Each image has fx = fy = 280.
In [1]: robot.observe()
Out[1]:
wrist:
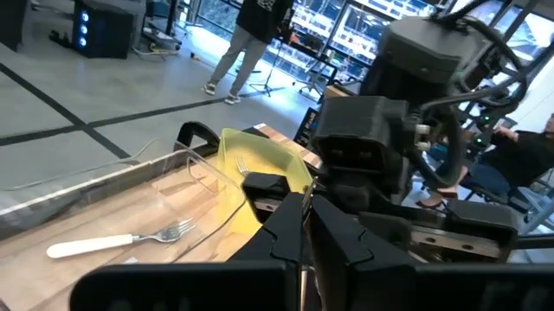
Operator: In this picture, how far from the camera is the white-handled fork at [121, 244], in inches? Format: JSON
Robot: {"result_in": 13.9}
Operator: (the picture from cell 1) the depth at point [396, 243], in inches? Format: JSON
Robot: {"result_in": 6.5}
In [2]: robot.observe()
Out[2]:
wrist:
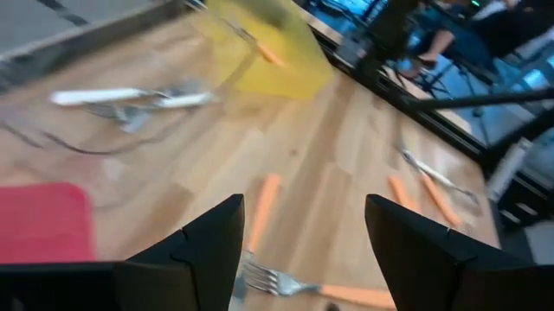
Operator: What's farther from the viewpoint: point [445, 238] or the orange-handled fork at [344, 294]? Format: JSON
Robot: {"result": "orange-handled fork at [344, 294]"}
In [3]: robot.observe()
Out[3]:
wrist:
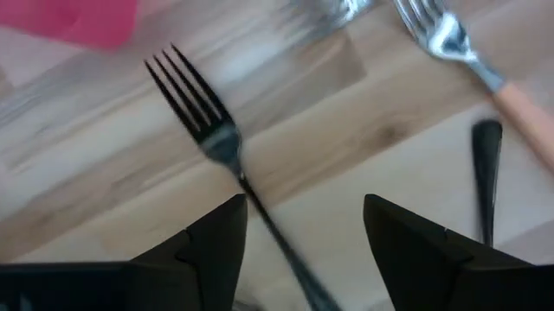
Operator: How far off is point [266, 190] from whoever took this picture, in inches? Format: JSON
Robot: {"result_in": 6.6}
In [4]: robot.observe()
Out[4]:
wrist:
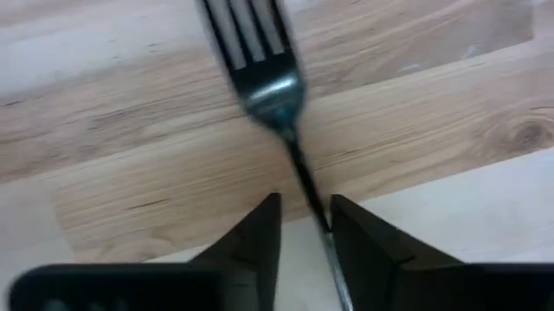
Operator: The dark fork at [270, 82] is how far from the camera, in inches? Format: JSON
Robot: {"result_in": 3.6}
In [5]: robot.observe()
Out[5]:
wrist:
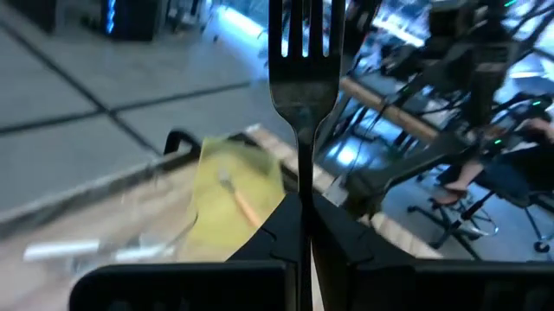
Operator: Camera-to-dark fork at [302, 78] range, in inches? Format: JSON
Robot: {"result_in": 3.7}
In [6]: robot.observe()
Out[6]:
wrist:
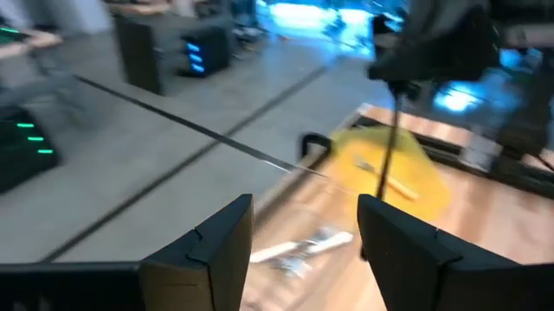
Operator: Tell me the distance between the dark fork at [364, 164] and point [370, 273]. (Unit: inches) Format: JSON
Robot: {"result_in": 11.4}
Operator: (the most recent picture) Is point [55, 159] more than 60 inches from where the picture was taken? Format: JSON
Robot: {"result": true}
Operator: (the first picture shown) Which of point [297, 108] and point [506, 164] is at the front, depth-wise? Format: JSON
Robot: {"result": "point [506, 164]"}
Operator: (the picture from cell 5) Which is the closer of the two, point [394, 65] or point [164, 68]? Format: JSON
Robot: {"result": "point [394, 65]"}
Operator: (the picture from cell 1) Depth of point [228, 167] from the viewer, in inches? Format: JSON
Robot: {"result_in": 23.8}
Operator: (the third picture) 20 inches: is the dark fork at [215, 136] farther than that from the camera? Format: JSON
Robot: {"result": false}
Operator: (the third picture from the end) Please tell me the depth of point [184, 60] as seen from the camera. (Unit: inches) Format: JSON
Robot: {"result_in": 3.6}
